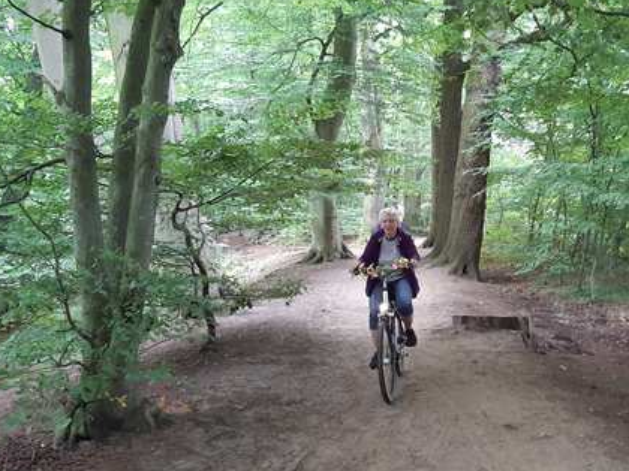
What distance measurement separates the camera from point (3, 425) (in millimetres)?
5227

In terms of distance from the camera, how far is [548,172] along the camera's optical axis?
11.7 meters

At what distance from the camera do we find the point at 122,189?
6.47m

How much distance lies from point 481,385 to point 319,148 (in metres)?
3.18

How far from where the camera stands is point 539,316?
36.5ft

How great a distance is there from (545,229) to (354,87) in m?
6.01

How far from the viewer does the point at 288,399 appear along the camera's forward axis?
7.02 meters

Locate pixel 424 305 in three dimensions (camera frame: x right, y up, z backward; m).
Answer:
(1.90, -1.21, -11.38)

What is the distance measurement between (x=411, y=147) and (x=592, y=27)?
23134 millimetres

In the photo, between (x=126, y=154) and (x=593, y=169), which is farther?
(x=593, y=169)

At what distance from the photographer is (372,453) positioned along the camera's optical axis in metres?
5.58

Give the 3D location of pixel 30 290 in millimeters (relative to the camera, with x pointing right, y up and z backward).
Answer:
(-2113, -432, -5481)

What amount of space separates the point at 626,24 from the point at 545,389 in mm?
3777

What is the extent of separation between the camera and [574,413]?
627 cm

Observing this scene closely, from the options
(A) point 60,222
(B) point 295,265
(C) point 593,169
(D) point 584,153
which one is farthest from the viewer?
(B) point 295,265

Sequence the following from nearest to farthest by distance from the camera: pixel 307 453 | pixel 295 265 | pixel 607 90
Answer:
pixel 307 453
pixel 607 90
pixel 295 265

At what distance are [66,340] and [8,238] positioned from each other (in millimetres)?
1150

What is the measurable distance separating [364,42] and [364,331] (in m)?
10.8

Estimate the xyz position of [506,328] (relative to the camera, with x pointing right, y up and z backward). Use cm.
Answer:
(276, -133, -935)

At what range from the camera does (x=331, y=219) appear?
18.1 m

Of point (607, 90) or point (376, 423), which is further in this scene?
point (607, 90)

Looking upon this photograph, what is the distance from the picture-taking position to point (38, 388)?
5.04 meters
